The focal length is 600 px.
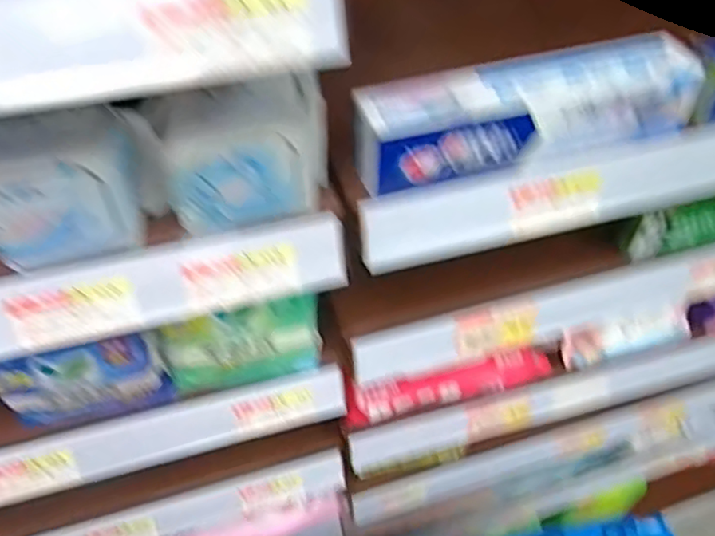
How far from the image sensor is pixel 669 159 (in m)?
0.409

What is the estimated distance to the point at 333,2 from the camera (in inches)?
9.61

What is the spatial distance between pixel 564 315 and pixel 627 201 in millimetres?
156

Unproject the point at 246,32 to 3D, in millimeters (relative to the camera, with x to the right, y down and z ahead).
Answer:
(-44, -93, 237)

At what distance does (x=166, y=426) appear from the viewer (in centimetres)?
47.0

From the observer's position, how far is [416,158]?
349 millimetres

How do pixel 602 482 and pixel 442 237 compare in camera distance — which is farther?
pixel 602 482

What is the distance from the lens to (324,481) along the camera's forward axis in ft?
2.136

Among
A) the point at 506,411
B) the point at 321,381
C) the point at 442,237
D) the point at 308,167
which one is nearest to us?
the point at 308,167

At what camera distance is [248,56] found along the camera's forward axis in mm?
242

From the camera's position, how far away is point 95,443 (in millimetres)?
456

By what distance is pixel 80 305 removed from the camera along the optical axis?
32.9 cm

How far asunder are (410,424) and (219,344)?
10.73 inches

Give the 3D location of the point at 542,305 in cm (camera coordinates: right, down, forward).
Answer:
(16.0, 3.3, 52.1)

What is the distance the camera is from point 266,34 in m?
0.241

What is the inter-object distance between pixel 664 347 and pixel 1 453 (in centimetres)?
66.3

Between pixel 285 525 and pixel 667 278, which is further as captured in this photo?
pixel 285 525

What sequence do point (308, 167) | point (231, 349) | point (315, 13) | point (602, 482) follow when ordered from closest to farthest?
point (315, 13)
point (308, 167)
point (231, 349)
point (602, 482)

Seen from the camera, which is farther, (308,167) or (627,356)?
(627,356)

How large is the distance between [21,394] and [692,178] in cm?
48.3

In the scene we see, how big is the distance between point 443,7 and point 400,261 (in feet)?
1.210

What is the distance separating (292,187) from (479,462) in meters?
0.578

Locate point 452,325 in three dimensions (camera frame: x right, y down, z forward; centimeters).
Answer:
(7.8, 4.8, 49.5)
